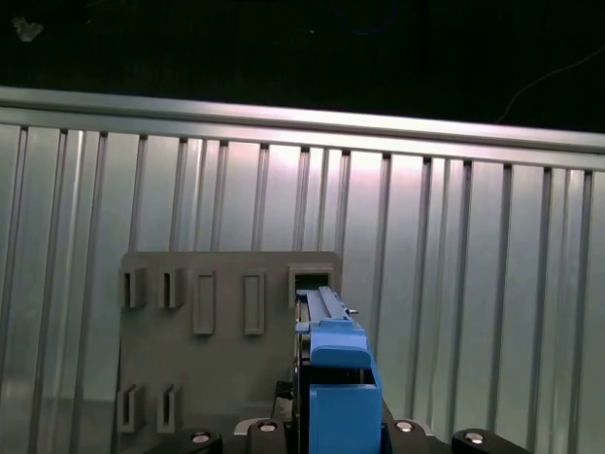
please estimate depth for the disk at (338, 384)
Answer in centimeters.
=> 11.3 cm.
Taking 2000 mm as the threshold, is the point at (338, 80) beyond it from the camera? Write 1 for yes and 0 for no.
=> 0
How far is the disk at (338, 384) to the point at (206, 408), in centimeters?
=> 28.9 cm.
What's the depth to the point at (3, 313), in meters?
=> 0.367 m.
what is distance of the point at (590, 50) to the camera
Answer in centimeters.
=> 122.5 cm.
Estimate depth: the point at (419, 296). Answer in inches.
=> 14.4 in.
